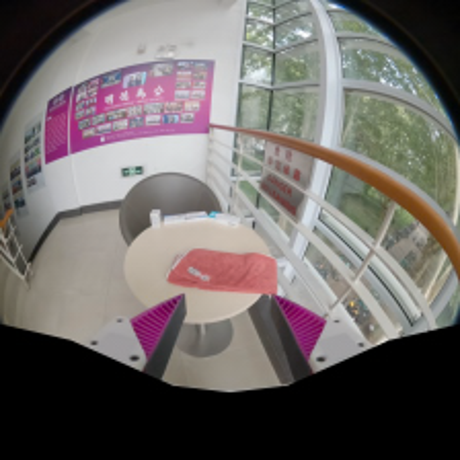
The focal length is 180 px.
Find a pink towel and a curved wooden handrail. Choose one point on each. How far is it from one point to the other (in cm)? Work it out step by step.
Pink towel: at (226, 270), depth ≈ 61.7 cm
Curved wooden handrail: at (354, 165), depth ≈ 40.9 cm
Gap in the image plane ≈ 50.0 cm
Depth gap = 61.7 - 40.9 = 20.8 cm
Distance = sqrt(gap in the image plane^2 + depth gap^2) = sqrt(50.0^2 + 20.8^2) = 54.2 cm
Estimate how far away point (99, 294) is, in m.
1.21
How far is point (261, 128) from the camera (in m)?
2.52
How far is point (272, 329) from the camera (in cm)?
98.4
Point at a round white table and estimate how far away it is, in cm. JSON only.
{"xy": [165, 274], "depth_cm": 59.6}
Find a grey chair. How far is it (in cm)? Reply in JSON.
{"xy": [165, 202], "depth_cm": 140.6}
